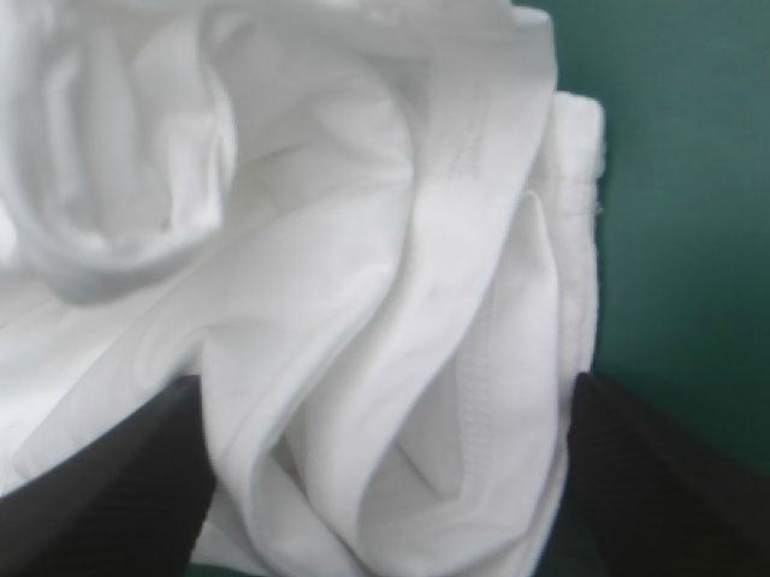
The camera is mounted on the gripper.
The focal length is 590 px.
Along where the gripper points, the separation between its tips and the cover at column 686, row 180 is 0.009 meters.
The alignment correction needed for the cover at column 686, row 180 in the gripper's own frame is 0.056 meters right and 0.047 meters up.
